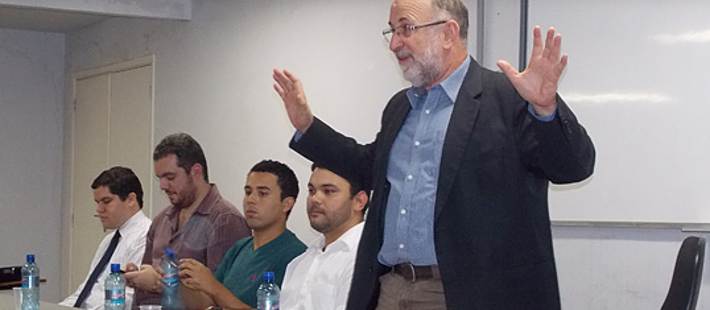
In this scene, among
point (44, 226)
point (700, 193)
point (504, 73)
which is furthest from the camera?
point (44, 226)

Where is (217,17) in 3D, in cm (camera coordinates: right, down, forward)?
(-85, -84, 634)

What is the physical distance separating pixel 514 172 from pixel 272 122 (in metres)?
3.70

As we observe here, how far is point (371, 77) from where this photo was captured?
504 centimetres

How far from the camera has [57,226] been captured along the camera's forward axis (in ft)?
27.5

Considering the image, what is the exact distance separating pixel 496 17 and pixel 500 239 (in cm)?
218

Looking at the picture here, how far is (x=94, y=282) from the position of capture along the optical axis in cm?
476

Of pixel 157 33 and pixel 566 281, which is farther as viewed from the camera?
pixel 157 33

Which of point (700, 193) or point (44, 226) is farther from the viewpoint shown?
point (44, 226)

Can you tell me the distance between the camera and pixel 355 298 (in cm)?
238

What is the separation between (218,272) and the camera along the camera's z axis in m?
4.36

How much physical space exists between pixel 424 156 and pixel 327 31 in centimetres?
320

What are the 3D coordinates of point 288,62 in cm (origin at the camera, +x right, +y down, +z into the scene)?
(-37, -51, 575)

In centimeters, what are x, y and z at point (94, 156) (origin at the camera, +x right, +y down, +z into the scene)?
(-200, 1, 790)

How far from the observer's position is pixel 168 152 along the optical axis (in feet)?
15.8

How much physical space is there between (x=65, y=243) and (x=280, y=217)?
4.61m

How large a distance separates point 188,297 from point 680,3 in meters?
2.07

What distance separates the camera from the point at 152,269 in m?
4.14

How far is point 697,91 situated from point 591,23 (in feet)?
1.72

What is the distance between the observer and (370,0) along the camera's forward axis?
5074 mm

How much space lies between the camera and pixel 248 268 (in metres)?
4.09

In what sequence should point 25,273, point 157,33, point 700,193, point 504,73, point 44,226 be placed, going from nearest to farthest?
point 504,73 < point 700,193 < point 25,273 < point 157,33 < point 44,226

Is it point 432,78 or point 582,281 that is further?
point 582,281
